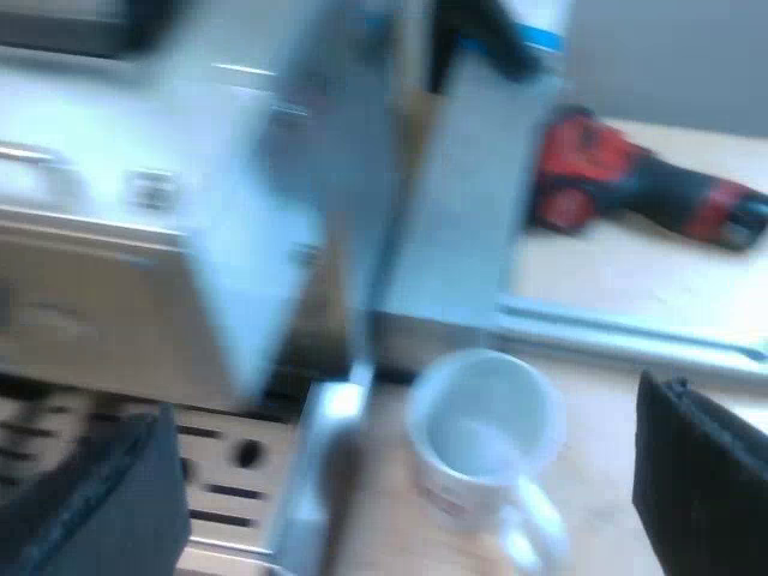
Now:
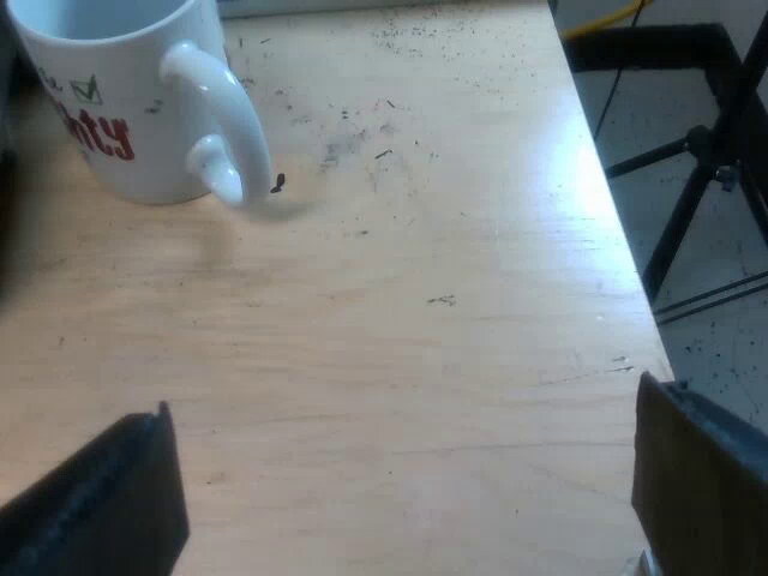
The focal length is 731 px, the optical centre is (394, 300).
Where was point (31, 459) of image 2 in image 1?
out of view
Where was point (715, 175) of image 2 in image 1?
out of view
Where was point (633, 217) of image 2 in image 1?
out of view
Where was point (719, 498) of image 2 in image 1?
on the gripper
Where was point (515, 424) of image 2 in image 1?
out of view
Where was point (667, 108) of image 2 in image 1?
out of view
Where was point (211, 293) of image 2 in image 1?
out of view
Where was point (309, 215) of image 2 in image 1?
out of view
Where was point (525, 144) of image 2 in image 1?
out of view
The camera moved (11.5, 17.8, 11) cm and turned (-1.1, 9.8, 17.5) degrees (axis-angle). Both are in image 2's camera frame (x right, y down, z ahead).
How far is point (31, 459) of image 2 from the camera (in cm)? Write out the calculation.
Same point in image 1: out of view, so can't triangulate
Depth ≈ 28.9 cm
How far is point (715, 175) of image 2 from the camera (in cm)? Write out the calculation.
Same point in image 1: out of view, so can't triangulate
Depth ≈ 81.8 cm
